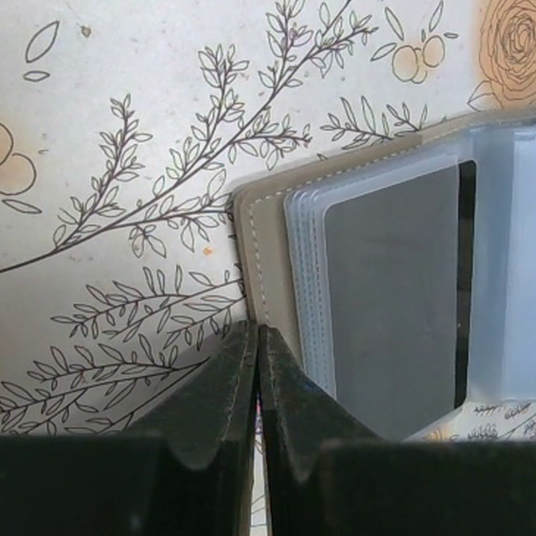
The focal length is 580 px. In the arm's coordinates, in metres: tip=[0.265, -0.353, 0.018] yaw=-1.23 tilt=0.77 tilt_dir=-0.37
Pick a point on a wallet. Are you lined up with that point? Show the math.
Wallet: pixel (527, 254)
Spot straight below the gripper: (256, 337)
Error right in the picture ≈ 0.086 m
Error up in the picture ≈ 0.014 m
Picture right, in the arm's axes = (cos(yaw), sin(yaw)) = (cos(-1.23), sin(-1.23)) = (0.334, -0.942)
Picture up, in the arm's axes = (-sin(yaw), cos(yaw)) = (0.942, 0.334)
Move = error right × picture right + error up × picture up = 0.086 × (0.334, -0.942) + 0.014 × (0.942, 0.334) = (0.042, -0.076) m
Target = tip + move = (0.265, -0.353) + (0.042, -0.076) = (0.307, -0.429) m
Distance to move = √(0.042² + (-0.076)²) = 0.087 m
Lined up (within 0.02 m)? 0.087 ≥ 0.02, so no
